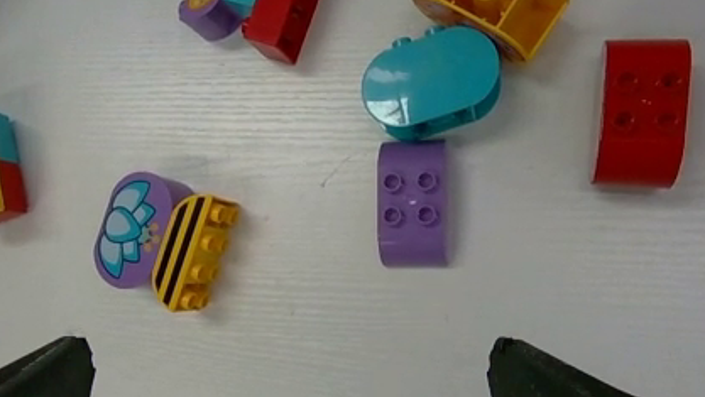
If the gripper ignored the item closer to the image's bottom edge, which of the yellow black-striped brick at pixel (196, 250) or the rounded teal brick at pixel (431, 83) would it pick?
the rounded teal brick
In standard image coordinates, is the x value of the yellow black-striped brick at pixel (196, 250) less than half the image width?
yes
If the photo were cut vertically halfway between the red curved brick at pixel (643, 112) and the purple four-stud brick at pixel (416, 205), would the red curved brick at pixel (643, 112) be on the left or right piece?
right
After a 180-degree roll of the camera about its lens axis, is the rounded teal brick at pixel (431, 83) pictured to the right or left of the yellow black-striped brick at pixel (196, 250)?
left
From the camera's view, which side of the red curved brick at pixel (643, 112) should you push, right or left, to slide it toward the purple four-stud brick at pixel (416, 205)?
right
